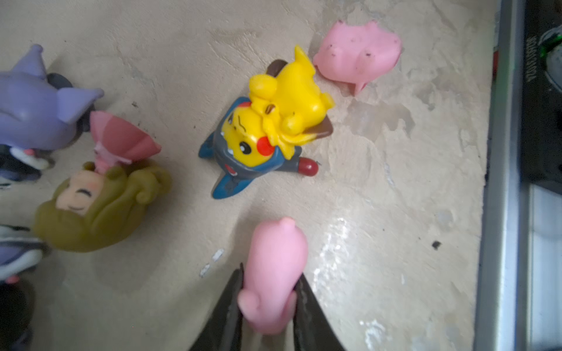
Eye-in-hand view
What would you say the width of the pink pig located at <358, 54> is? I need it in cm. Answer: 4.2 cm
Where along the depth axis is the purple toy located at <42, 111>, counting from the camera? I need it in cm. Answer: 9.0 cm
